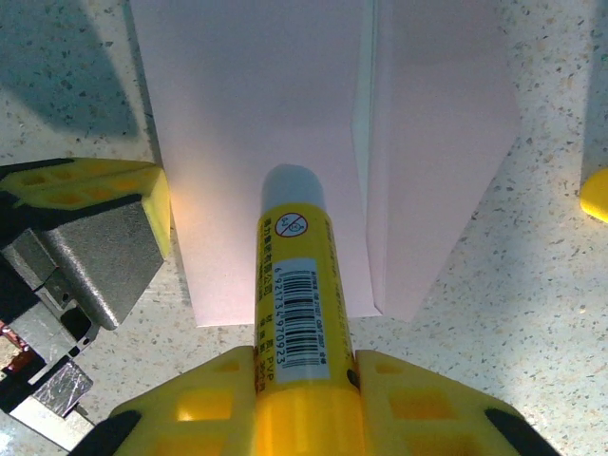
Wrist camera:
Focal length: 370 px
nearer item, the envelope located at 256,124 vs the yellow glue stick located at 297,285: the yellow glue stick
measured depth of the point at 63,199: 13.1cm
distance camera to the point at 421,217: 19.5cm
